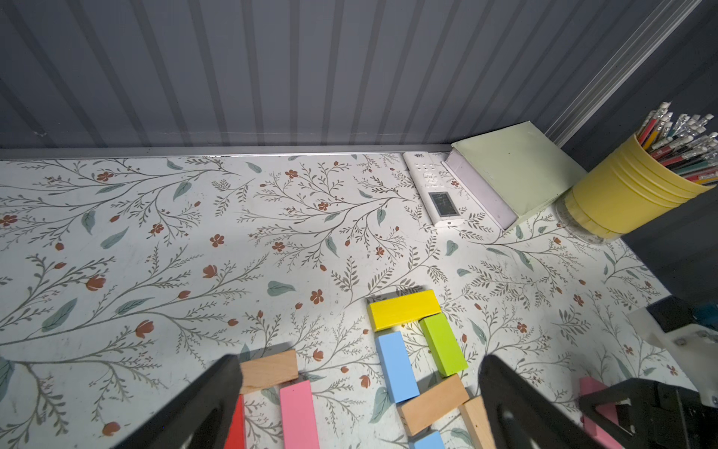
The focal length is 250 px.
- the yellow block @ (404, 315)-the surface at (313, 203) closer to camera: the yellow block @ (404, 315)
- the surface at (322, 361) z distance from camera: 27 cm
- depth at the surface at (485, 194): 45 cm
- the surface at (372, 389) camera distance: 26 cm
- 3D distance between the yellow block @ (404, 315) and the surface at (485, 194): 27 cm
